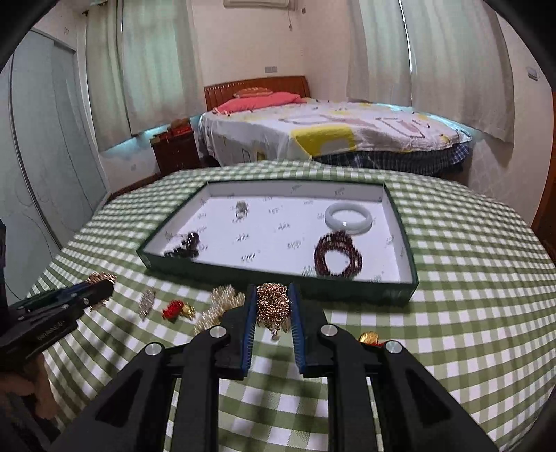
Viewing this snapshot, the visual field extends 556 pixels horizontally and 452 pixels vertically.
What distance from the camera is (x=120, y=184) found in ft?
6.802

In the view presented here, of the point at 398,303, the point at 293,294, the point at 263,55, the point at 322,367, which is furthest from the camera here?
the point at 263,55

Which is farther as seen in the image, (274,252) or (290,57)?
(290,57)

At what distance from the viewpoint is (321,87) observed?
2.154 m

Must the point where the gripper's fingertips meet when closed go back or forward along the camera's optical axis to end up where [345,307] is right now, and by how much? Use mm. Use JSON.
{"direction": "forward", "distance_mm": 60}

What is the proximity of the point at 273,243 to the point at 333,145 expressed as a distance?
457mm

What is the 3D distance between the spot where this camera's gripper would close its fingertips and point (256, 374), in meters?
0.078

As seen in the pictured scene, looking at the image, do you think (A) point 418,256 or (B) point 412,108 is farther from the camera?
(B) point 412,108

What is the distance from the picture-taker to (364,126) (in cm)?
63.0

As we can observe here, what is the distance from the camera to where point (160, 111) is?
1.812 metres

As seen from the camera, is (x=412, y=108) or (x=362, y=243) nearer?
(x=362, y=243)

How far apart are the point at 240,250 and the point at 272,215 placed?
0.279 feet

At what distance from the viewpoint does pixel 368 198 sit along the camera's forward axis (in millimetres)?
325

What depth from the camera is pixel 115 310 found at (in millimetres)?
209

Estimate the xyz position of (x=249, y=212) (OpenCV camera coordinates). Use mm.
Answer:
(-36, -43, 345)

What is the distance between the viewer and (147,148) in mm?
2021

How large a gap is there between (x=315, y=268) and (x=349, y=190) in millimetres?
170

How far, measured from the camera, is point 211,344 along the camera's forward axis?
0.229 ft

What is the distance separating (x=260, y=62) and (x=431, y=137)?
7.622 ft

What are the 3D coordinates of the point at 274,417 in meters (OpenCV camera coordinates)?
(0.002, 0.133, 0.117)

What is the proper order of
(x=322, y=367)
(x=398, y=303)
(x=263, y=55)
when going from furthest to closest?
(x=263, y=55) > (x=398, y=303) > (x=322, y=367)

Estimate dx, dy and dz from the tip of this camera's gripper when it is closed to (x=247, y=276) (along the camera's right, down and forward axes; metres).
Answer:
(-0.025, 0.000, 0.072)

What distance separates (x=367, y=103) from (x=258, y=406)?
2250mm

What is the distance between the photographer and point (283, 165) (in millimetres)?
527

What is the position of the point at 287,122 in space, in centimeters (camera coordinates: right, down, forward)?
(5.6, -42.3, 69.5)

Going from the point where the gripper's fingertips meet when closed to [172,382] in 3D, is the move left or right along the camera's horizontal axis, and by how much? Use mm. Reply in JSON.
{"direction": "left", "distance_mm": 38}

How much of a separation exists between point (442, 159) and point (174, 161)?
2293 mm
